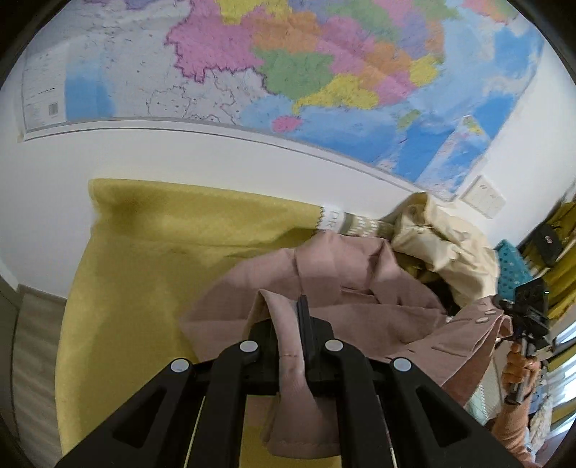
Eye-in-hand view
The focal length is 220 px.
Query: the spot at pixel column 376, row 164 further than 100 mm from cam
Format: JSON
Result: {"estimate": true}
Query: Along the optical axis, what's the offset from the spot at pixel column 133, row 319 to the spot at pixel column 304, row 207? [millimeters] Format: JSON
Result: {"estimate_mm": 163}
Query: How far does the spot at pixel column 391, row 204 lie from the point of view of this shot? [millimeters] Format: JSON
Result: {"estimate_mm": 408}
Query: How far is it from the spot at pixel column 376, row 164 over to the spot at pixel column 210, row 264? [millimeters] Format: JSON
Result: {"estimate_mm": 307}
Query: Please report the distance between the lens and the spot at pixel column 210, row 264. [millimeters] Format: JSON
Result: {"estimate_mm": 305}
Query: What distance is the spot at pixel column 353, row 390 from the camera at? [millimeters] Format: JSON
Result: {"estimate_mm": 54}
Query: How far from the camera would you say the spot at pixel column 318, row 380 is? [millimeters] Format: JSON
Result: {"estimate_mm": 65}
Query: The spot at pixel column 353, row 390 from the spot at pixel column 318, row 380, distance? [millimeters] Format: JSON
Result: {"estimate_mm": 15}
